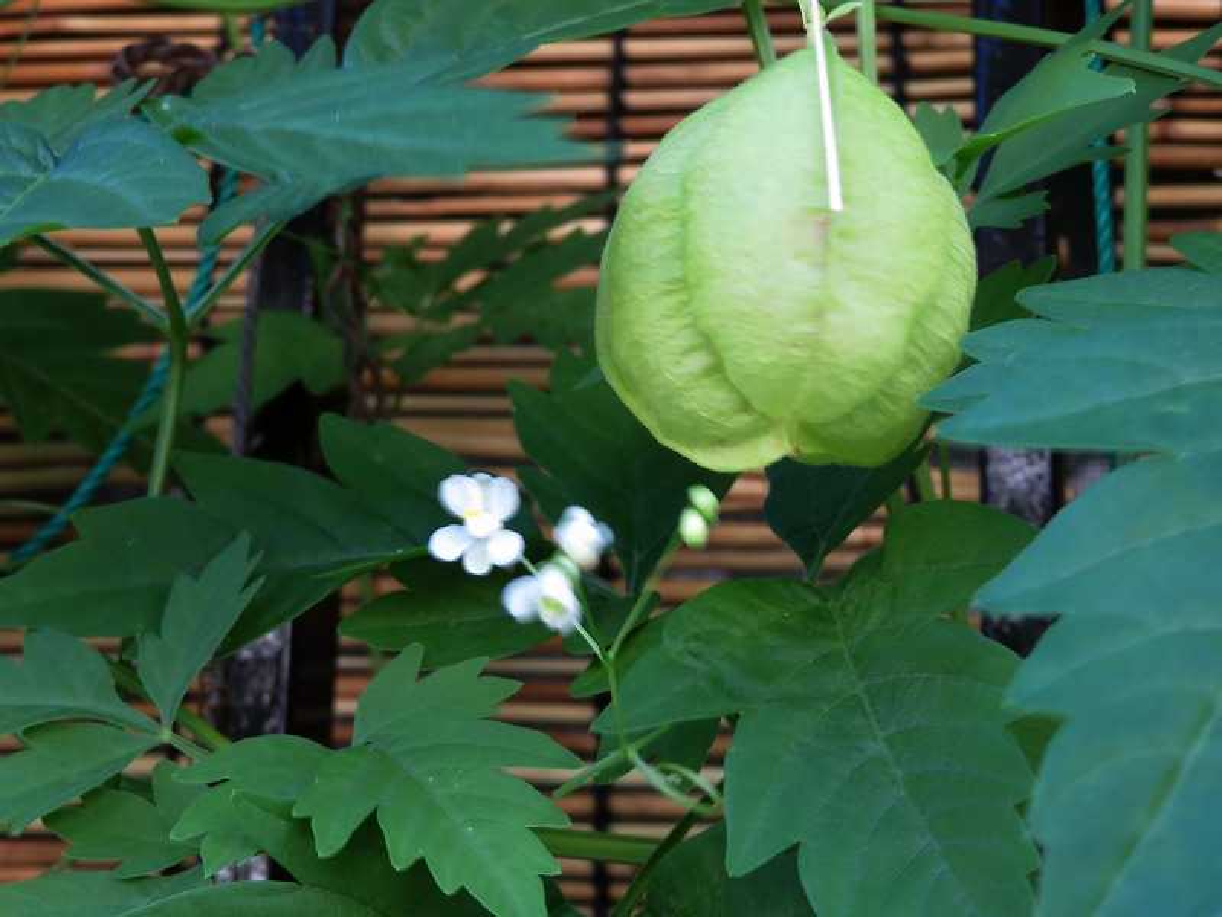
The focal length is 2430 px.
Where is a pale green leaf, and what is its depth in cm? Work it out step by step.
Pixel: (196, 625)
Endpoints: (150, 697), (249, 538)
Apparent size = sqrt((249 - 150)^2 + (697 - 538)^2) = 187 px
Physical size: about 1.6 cm
Depth = focal length * physical size / apparent size = 2430 * 1.6 / 187 = 20.8 cm
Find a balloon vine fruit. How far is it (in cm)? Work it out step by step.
Pixel: (787, 280)
Endpoints: (720, 469), (857, 72)
Apparent size = sqrt((857 - 720)^2 + (469 - 72)^2) = 420 px
Physical size: about 2.9 cm
Depth = focal length * physical size / apparent size = 2430 * 2.9 / 420 = 16.8 cm
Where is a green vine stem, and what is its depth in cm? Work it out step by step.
Pixel: (176, 367)
Endpoints: (155, 236), (158, 495)
Apparent size = sqrt((158 - 155)^2 + (495 - 236)^2) = 259 px
Physical size: about 2.5 cm
Depth = focal length * physical size / apparent size = 2430 * 2.5 / 259 = 23.5 cm
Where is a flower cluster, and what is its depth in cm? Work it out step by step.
Pixel: (510, 549)
Endpoints: (439, 495), (581, 601)
Apparent size = sqrt((581 - 439)^2 + (601 - 495)^2) = 177 px
Physical size: about 1.4 cm
Depth = focal length * physical size / apparent size = 2430 * 1.4 / 177 = 19.2 cm
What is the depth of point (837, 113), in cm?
16.6
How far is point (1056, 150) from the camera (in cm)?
20.3
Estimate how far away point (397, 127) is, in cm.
15.7
